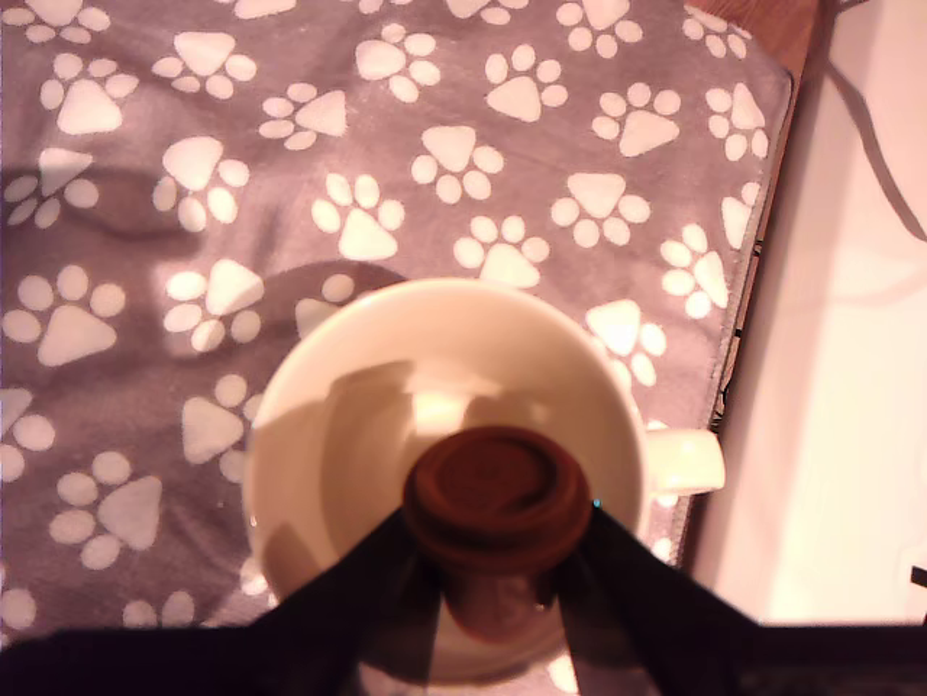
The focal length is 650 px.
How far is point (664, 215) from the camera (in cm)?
24.0
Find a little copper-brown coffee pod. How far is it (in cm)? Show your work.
Pixel: (497, 508)
Edges: (433, 559), (587, 486)
Size in the image = √((587 − 433)² + (559 − 486)²) = 170 px
Actual size ≈ 2.7 cm
Depth = focal length × actual size / size in the image = 650 × 2.7 / 170 = 10.3 cm
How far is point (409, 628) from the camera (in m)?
0.094
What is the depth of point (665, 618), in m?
0.077
